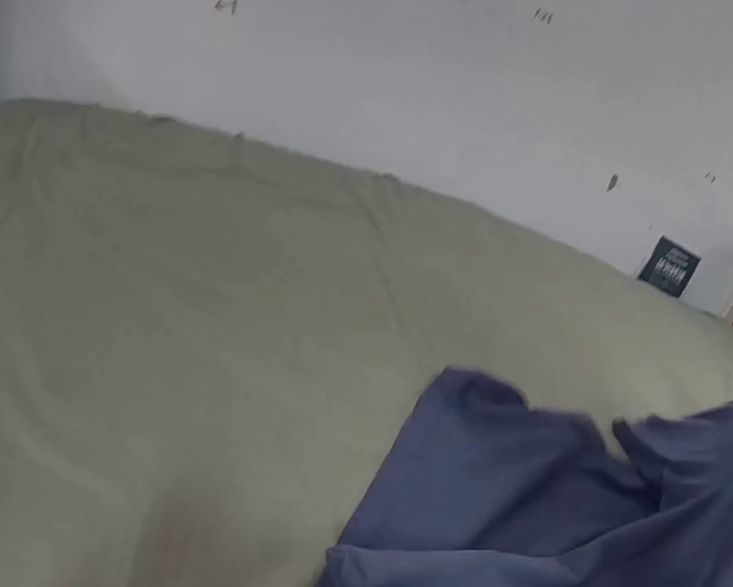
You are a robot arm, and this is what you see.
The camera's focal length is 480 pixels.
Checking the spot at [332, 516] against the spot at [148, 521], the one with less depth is the spot at [148, 521].
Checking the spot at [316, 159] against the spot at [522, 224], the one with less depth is the spot at [316, 159].
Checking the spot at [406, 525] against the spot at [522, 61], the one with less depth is the spot at [406, 525].
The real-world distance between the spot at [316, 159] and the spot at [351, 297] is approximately 54.6 cm.
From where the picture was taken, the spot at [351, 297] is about 49.5 cm away.
